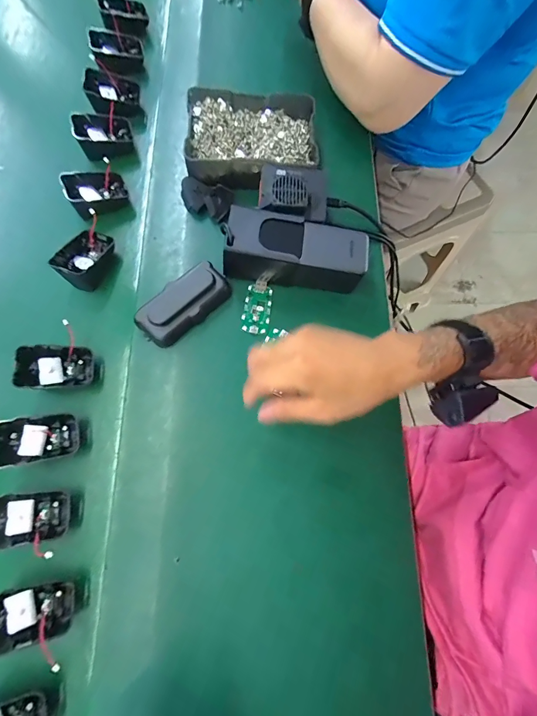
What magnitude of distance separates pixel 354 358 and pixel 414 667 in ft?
1.355

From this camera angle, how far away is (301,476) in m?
0.455

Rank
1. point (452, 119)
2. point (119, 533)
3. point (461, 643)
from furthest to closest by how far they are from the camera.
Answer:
1. point (452, 119)
2. point (461, 643)
3. point (119, 533)

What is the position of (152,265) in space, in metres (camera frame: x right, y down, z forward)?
(-0.146, -0.117, 0.420)

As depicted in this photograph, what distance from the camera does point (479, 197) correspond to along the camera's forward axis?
74.6cm

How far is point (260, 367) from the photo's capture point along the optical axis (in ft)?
0.918

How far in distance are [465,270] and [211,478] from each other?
4.023ft

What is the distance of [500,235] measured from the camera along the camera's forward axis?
1.245 meters

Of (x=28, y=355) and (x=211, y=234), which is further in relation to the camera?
(x=211, y=234)

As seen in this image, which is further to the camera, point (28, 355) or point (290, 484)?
point (290, 484)

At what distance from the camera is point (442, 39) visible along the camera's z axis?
0.338 meters

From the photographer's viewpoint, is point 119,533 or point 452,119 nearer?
point 119,533

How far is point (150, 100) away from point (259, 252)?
13.34 inches

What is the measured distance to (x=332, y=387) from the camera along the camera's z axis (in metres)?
0.256

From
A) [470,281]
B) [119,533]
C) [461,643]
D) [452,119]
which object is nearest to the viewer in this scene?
[119,533]

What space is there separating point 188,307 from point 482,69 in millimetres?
474

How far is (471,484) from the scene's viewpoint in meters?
0.407

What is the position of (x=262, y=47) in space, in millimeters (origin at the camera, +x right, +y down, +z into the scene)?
(-8, -469, 504)

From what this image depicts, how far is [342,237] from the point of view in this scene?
1.206ft

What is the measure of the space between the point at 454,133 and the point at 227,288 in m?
0.445

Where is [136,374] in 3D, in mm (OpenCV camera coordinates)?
(-139, 17, 353)

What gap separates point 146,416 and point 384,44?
0.476 m

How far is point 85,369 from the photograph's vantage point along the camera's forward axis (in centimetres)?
36.1
